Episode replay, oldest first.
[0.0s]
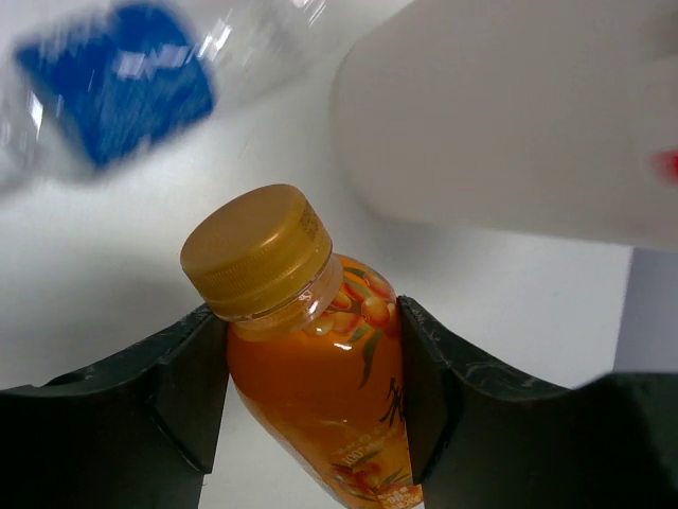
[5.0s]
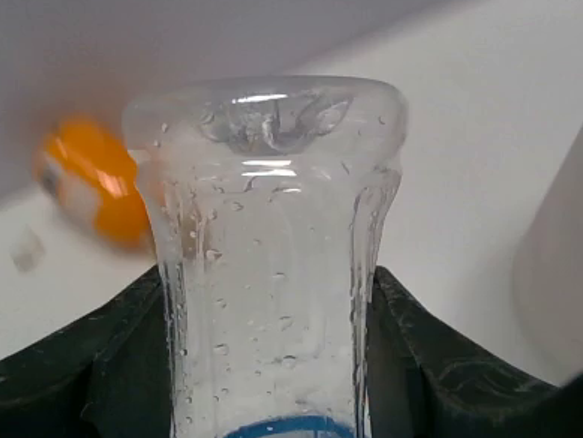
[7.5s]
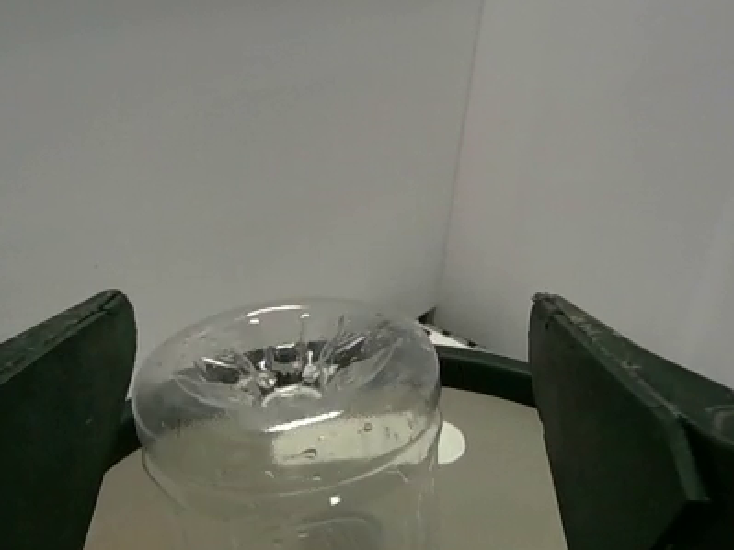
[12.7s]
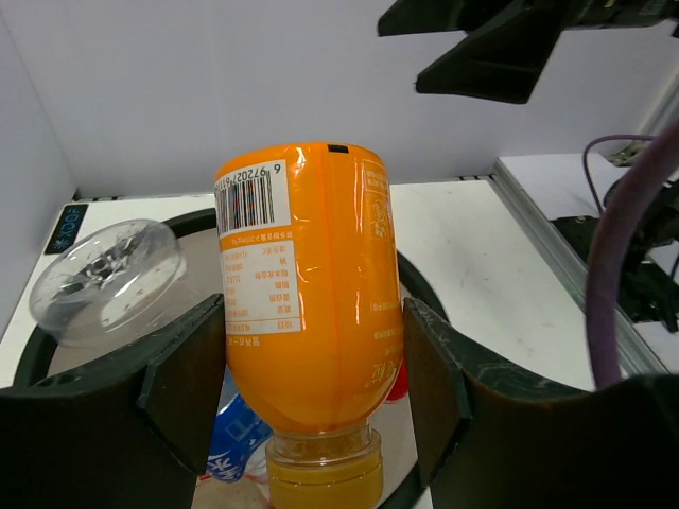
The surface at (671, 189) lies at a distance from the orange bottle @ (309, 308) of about 56cm.
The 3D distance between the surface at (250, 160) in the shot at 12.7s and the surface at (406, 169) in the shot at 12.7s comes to 69cm.
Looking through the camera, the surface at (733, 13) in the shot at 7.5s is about 52cm away.
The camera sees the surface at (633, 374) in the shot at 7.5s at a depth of 10cm.
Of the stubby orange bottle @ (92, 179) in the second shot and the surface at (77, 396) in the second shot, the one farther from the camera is the stubby orange bottle @ (92, 179) in the second shot.
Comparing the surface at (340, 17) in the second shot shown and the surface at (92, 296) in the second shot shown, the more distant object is the surface at (340, 17) in the second shot shown.
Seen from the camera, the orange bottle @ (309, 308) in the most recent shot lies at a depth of 11cm.
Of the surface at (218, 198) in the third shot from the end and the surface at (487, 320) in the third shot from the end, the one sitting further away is the surface at (487, 320) in the third shot from the end.
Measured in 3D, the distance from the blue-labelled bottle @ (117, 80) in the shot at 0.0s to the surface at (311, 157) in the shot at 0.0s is 15cm.
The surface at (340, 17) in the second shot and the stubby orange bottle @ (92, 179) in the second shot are 24cm apart.
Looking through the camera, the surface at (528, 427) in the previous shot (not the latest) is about 59cm away.
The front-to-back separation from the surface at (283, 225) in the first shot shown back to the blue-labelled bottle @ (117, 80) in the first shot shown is 7cm.
